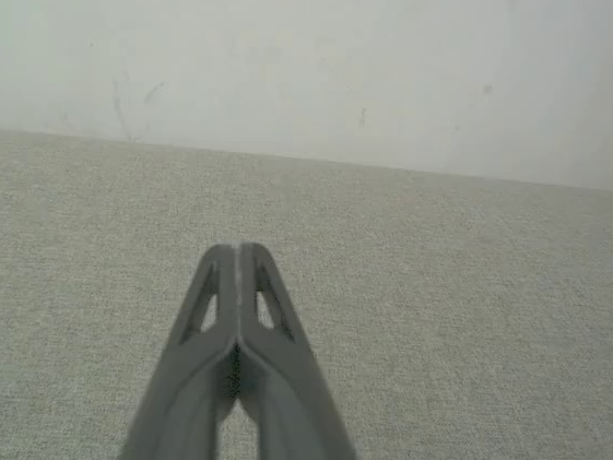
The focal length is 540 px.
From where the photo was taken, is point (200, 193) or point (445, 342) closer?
point (445, 342)

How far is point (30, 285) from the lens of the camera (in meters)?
0.264

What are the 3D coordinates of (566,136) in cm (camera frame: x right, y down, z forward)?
(29.1, -10.7, 62.8)

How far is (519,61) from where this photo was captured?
569 mm

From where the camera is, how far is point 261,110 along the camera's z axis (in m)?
0.573

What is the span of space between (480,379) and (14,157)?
0.334 metres

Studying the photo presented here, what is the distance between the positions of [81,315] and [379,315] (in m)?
0.145

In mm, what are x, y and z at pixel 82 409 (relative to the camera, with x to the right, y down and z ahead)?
(-89, 71, 214)

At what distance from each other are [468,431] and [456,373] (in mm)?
28

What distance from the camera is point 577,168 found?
0.655 m

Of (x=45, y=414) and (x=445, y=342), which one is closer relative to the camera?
(x=45, y=414)

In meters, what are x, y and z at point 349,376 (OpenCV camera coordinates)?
(0.018, 0.064, 0.247)

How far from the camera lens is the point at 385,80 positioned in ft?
1.858

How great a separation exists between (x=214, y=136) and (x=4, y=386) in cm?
40.7

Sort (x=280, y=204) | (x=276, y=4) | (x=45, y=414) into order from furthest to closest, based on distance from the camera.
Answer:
(x=276, y=4), (x=280, y=204), (x=45, y=414)

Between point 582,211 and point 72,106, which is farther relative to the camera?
point 72,106

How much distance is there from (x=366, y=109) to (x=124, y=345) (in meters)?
0.415

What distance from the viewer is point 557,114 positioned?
61.1 cm

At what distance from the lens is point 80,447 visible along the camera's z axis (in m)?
0.202

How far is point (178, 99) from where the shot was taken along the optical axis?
0.557 metres

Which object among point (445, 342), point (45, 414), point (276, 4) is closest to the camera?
point (45, 414)

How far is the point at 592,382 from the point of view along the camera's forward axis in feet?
0.871

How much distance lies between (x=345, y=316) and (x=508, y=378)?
0.254 feet
